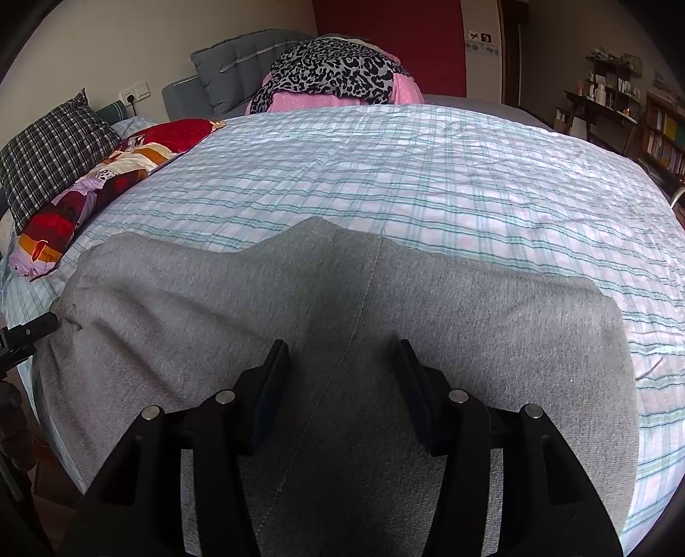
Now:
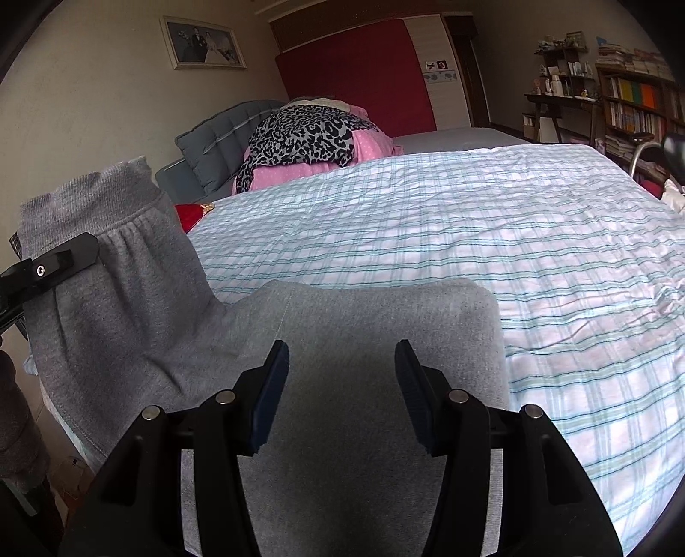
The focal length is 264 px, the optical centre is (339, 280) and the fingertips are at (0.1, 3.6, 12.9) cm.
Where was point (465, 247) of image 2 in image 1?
[554, 233]
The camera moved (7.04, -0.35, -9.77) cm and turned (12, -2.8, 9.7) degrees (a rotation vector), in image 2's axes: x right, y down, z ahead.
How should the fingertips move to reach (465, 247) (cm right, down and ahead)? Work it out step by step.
In image 1: (554, 233)
Lens distortion: too large to triangulate
Depth by eye ≈ 30.2 cm
Right of the camera ≈ 15.8 cm
Down from the camera ≈ -4.1 cm
Offset = (right, down, depth) − fingertips = (15.8, -4.1, 30.2) − (0.1, 3.6, 12.9) = (15.7, -7.7, 17.3) cm
Between the fingers? no
